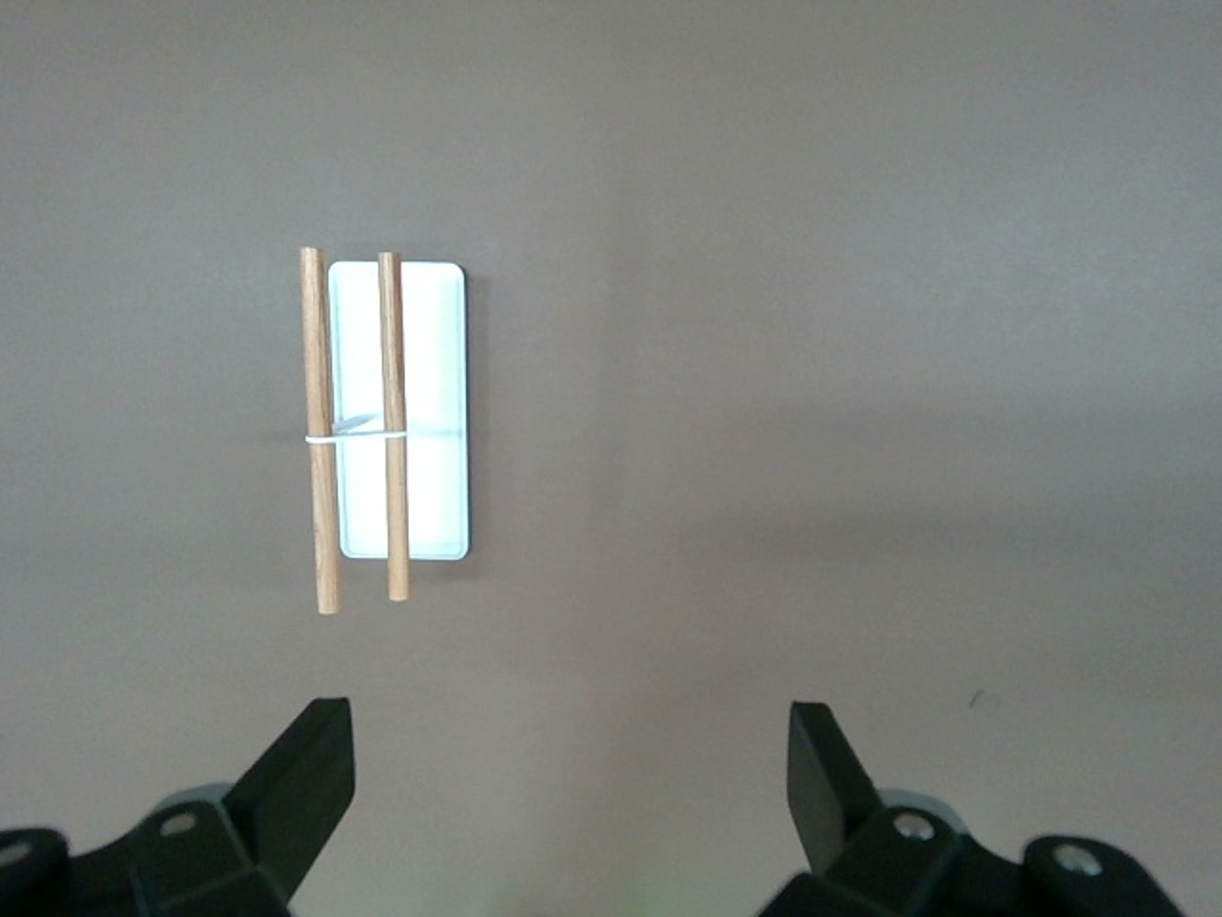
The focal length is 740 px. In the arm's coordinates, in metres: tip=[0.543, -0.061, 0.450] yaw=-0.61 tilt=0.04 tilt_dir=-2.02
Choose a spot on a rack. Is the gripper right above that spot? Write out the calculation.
Rack: pixel (398, 409)
Spot straight below the gripper: (601, 472)
Error right in the picture: about -0.136 m
Error up in the picture: about 0.061 m
Picture right, in the arm's axes = (cos(yaw), sin(yaw)) = (cos(-0.61), sin(-0.61)) = (0.820, -0.573)
Picture up, in the arm's axes = (-sin(yaw), cos(yaw)) = (0.573, 0.820)
Move = error right * picture right + error up * picture up = -0.136 * (0.820, -0.573) + 0.061 * (0.573, 0.820) = (-0.077, 0.128) m
Goal = tip + move = (0.543, -0.061) + (-0.077, 0.128) = (0.466, 0.067) m
Length of the move = sqrt((-0.077)^2 + 0.128^2) = 0.149 m
Lined up (within 0.02 m)? 0.149 >= 0.02, so no
